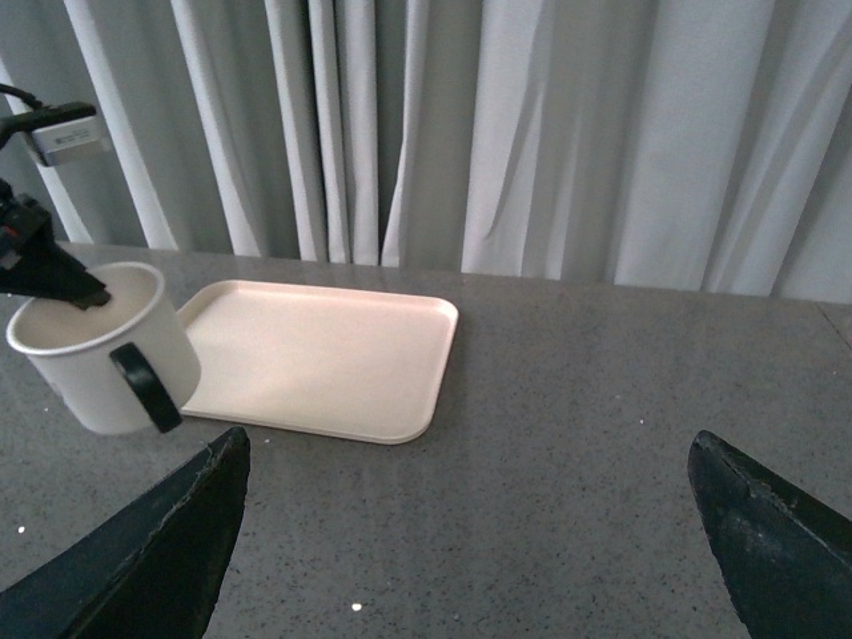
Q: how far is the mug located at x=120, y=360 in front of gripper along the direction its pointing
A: 0.191m
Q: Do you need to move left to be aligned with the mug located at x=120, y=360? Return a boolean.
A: true
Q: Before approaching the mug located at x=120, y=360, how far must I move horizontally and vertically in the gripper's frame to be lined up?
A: 0.195m to the left, then 0.109m down
